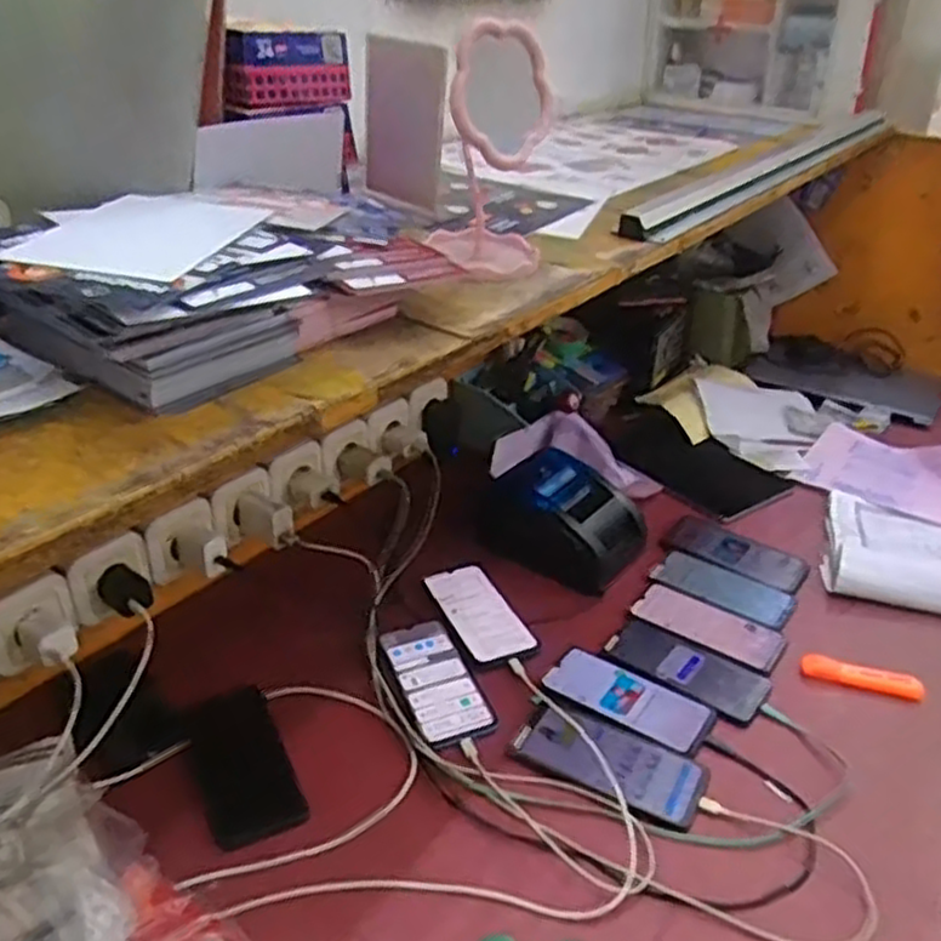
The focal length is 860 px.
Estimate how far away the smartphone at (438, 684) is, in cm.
86.7
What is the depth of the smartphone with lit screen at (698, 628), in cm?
95.8
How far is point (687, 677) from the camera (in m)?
0.898
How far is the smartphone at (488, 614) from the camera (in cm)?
96.6
